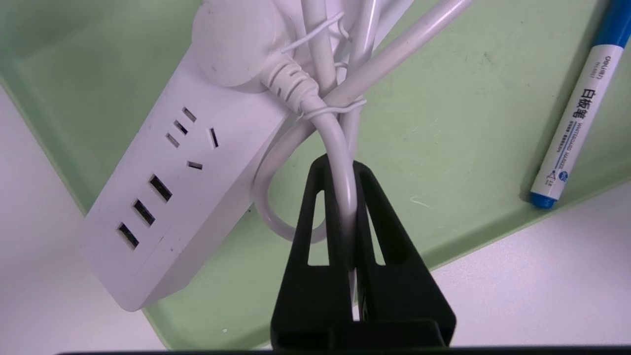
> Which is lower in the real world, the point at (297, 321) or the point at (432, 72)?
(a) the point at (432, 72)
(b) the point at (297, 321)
a
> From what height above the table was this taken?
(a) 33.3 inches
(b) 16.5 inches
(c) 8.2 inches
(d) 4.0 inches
c
